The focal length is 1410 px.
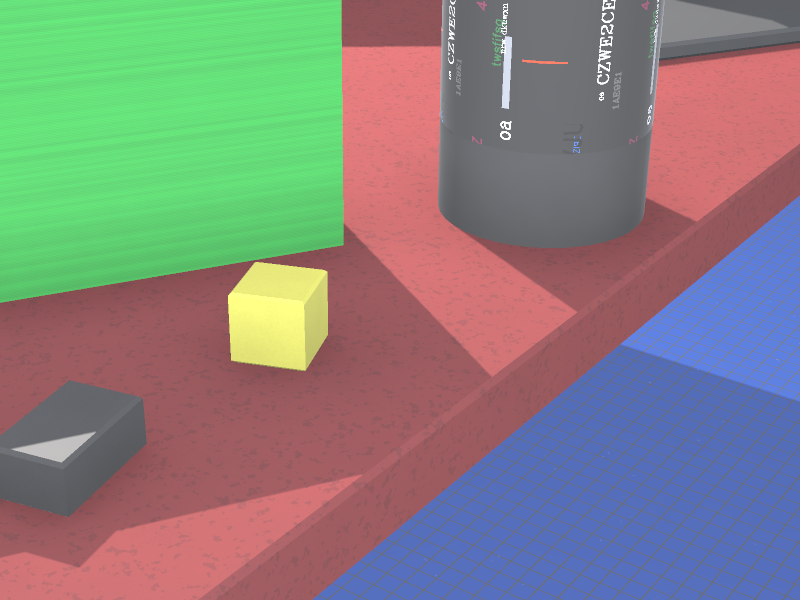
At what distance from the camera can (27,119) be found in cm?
49.5

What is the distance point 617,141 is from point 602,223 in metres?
0.034

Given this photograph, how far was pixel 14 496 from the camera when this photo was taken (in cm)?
40.5

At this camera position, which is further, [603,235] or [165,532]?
[603,235]

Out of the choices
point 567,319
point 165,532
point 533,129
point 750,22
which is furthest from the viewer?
point 750,22

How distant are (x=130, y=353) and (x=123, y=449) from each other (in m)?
0.071

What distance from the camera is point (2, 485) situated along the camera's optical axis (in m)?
0.405

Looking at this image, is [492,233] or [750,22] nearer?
[492,233]

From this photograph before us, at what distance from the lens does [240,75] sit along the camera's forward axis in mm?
520

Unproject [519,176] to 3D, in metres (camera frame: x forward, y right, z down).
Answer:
(0.555, 0.047, -0.048)

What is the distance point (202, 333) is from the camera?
0.500 m

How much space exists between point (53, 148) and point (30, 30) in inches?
1.71

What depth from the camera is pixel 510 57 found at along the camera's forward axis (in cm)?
53.6

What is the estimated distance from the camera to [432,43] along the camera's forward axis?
0.817m

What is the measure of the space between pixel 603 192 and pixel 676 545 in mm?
942

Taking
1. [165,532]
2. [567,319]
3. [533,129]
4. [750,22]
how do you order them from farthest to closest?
[750,22], [533,129], [567,319], [165,532]

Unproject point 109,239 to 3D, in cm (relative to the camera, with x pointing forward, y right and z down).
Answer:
(52.7, -10.8, -2.3)

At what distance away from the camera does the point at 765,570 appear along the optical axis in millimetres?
1400

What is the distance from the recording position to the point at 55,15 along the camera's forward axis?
48.4 cm

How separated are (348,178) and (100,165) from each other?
5.76 inches

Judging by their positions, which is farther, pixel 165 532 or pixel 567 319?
pixel 567 319

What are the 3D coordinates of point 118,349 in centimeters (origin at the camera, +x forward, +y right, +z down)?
(48.9, -9.7, 1.7)

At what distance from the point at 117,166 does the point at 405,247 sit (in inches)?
4.73
